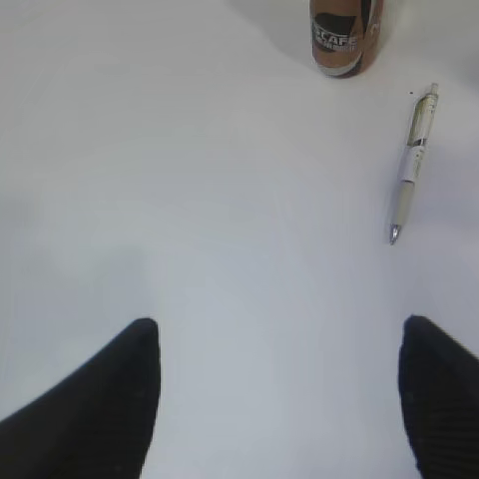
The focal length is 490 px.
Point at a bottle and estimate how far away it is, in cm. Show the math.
Pixel: (345, 25)
Edge pixels: (312, 38), (377, 38)
Apparent span = 377 − 312 = 65 px
Real span ≈ 5.3 cm
Distance = focal length × real span / apparent span = 490 × 5.3 / 65 = 40.0 cm
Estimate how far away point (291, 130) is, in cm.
44.0
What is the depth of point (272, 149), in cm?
43.7
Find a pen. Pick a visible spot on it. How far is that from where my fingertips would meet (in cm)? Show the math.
Where the fingertips would meet: pixel (279, 352), depth ≈ 12.0 cm
Pen: pixel (425, 107), depth ≈ 42.2 cm
Forward = object depth − fingertip depth = 42.2 − 12.0 = 30.2 cm
Right of the fingertips ≈ 13.1 cm
Down from the fingertips ≈ -13.1 cm
Straight-line distance = √(forward² + right² + down²) = √(30.2² + 13.1² + (-13.1)²) = 35.4 cm
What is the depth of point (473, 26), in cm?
44.4
